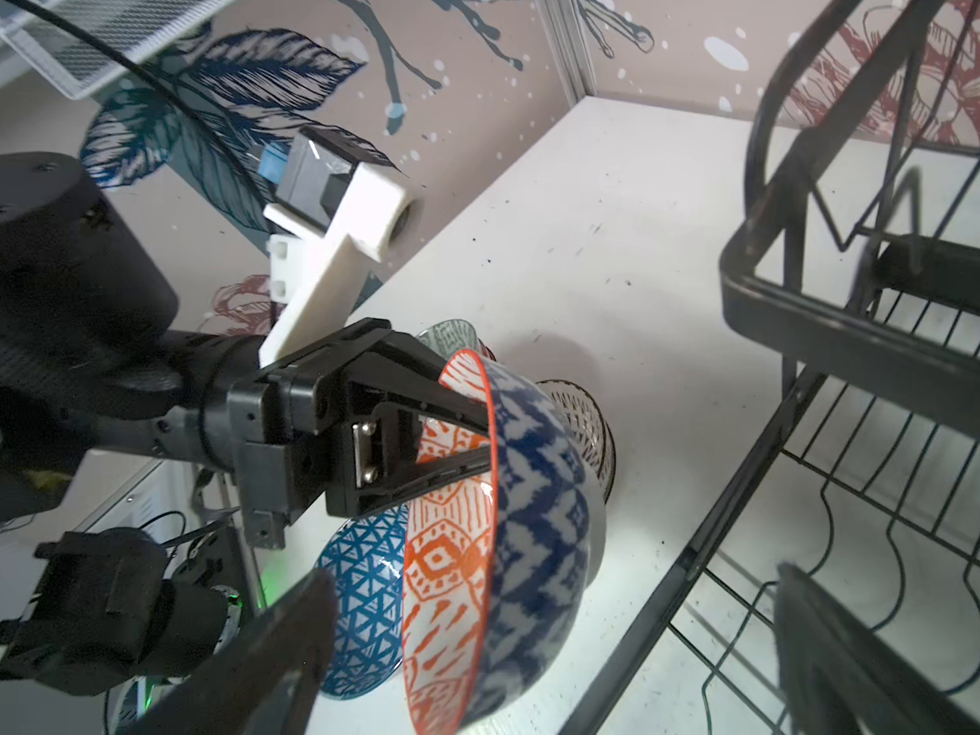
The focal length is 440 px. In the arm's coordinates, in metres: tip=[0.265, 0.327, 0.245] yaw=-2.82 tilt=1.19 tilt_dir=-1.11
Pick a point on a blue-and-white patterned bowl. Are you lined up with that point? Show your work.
Blue-and-white patterned bowl: at (543, 503)
Spot straight below the gripper: (683, 686)
Offset right in the picture ≈ -0.009 m
Offset up in the picture ≈ 0.024 m
Picture right, in the arm's axes = (cos(yaw), sin(yaw)) = (cos(-2.82), sin(-2.82)) = (-0.949, -0.316)
Picture up, in the arm's axes = (-sin(yaw), cos(yaw)) = (0.316, -0.949)
Move = offset right * picture right + offset up * picture up = -0.009 * (-0.949, -0.316) + 0.024 * (0.316, -0.949) = (0.016, -0.020) m
Target = tip + move = (0.265, 0.327) + (0.016, -0.020) = (0.281, 0.307) m
Length of the move = sqrt(0.016^2 + (-0.020)^2) = 0.026 m
Lined up (within 0.02 m)? 0.026 >= 0.02, so no
